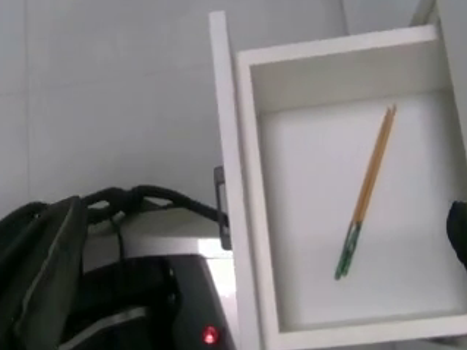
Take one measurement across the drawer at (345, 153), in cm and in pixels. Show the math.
Physical span ≈ 32.1 cm
Opposite edges: (335, 40), (364, 343)
Span in pixels = √((364 - 335)² + (343 - 40)²) = 304 px
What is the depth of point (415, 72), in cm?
55.0
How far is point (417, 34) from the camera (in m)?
0.499
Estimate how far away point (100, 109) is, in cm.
113.7
